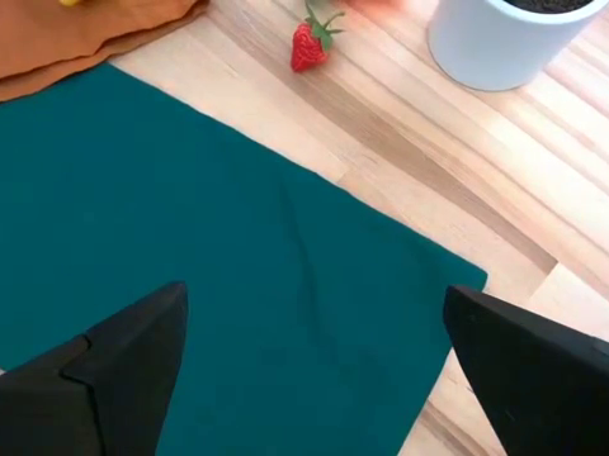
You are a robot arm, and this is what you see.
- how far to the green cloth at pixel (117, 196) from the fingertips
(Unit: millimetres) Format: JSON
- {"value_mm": 238}
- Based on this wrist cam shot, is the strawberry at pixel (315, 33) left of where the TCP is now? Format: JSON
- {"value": false}
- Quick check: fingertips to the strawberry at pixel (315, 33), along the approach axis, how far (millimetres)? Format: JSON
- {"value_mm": 238}
